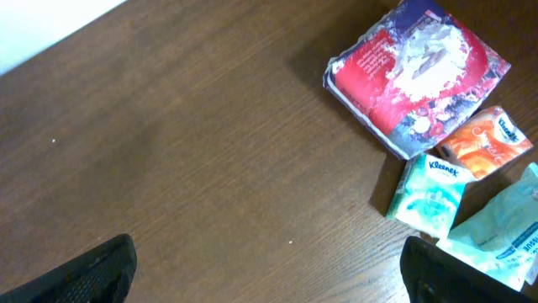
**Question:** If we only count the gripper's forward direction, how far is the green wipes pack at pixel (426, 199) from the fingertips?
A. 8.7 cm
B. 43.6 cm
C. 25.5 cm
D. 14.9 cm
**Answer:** D.

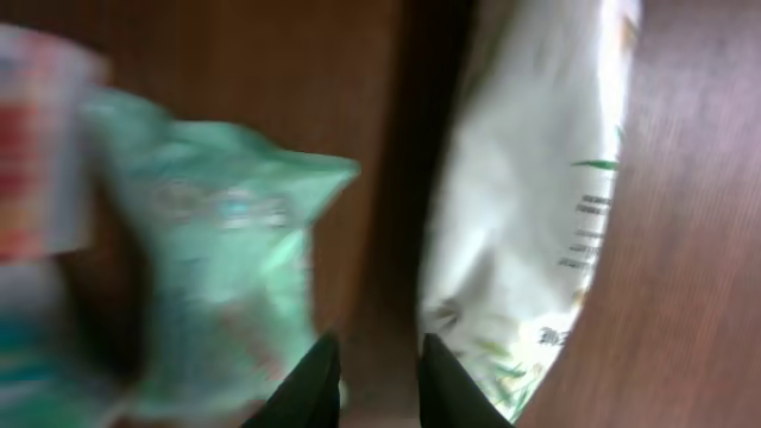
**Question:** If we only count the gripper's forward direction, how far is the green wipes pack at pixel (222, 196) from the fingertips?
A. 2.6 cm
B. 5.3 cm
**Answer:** B.

